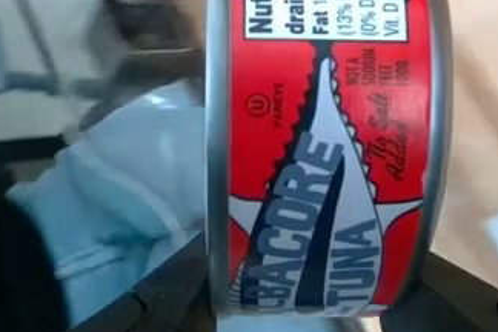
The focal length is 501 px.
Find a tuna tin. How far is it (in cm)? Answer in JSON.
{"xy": [326, 102], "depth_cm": 6.7}
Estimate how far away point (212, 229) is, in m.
0.073
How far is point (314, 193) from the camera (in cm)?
7.0
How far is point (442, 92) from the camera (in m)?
0.069
